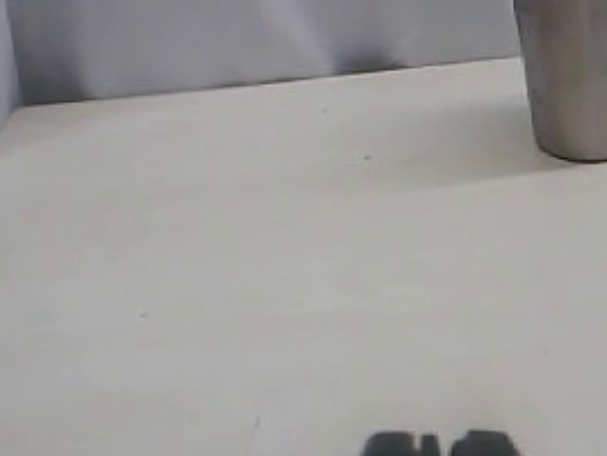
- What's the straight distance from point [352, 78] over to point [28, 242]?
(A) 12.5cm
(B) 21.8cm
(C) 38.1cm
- B
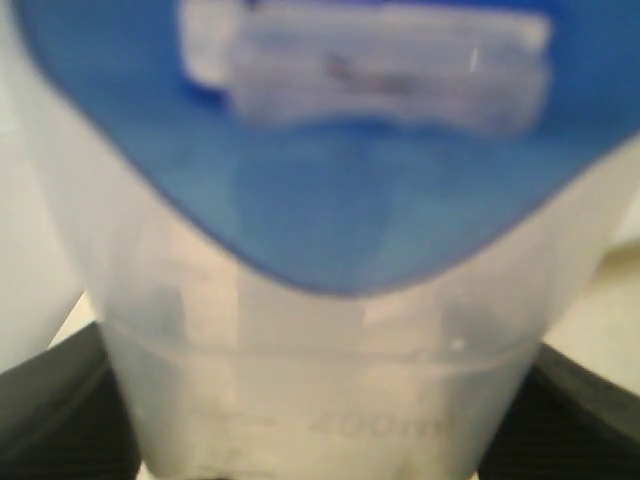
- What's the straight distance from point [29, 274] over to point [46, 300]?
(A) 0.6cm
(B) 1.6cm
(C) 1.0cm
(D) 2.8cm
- D
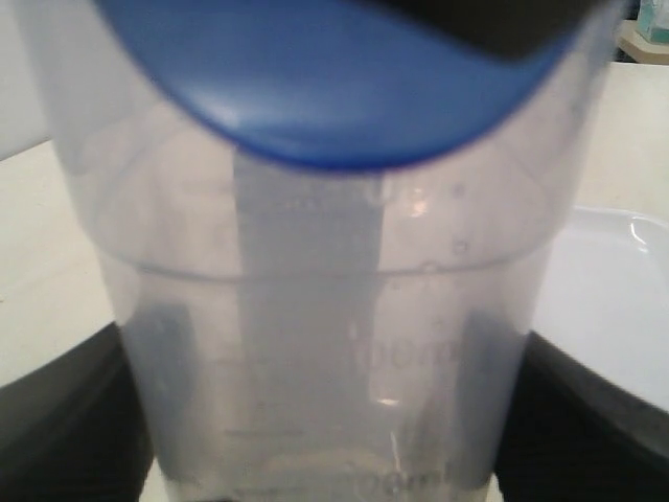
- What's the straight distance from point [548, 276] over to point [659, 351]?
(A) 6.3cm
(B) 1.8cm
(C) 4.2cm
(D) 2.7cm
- A
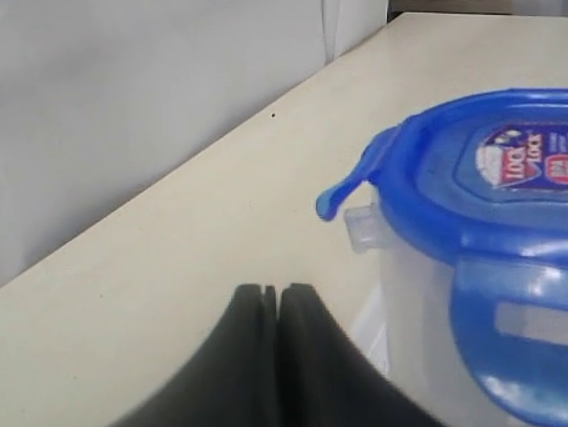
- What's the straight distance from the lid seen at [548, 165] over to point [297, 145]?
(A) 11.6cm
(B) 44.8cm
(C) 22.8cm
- B
